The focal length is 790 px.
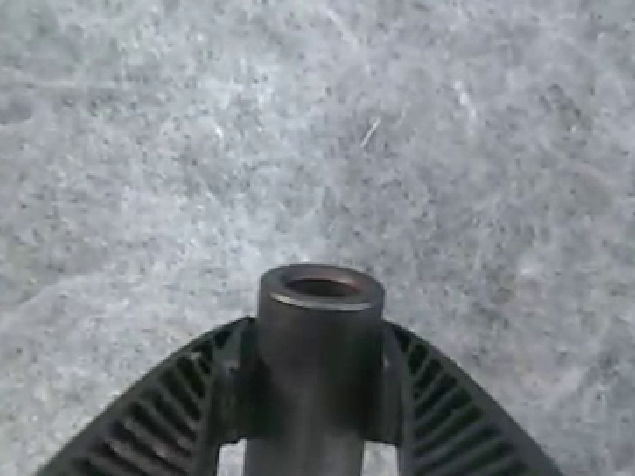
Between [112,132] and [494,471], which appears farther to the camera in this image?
[112,132]

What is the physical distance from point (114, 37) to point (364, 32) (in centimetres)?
4.9

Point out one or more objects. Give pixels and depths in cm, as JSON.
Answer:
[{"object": "dark sleeve", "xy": [315, 410], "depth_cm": 11.8}]

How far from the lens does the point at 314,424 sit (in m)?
0.118

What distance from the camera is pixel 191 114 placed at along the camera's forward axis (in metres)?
0.156

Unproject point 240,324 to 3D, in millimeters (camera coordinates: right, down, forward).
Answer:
(-12, 14, 129)

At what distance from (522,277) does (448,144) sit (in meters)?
0.030

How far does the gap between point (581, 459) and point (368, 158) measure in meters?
0.072

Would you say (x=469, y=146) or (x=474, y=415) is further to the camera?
(x=469, y=146)

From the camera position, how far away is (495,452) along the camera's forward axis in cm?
9.7

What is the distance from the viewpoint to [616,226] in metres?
0.150

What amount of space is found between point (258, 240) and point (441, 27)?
5.5 cm

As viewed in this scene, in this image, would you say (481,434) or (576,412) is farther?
(576,412)

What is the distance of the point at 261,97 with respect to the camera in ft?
0.508

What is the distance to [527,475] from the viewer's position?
9.3 centimetres

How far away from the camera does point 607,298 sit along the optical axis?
0.151 metres

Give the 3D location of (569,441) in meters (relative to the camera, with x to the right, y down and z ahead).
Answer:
(0.049, 0.040, 0.153)

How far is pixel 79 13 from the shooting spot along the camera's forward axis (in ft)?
0.515
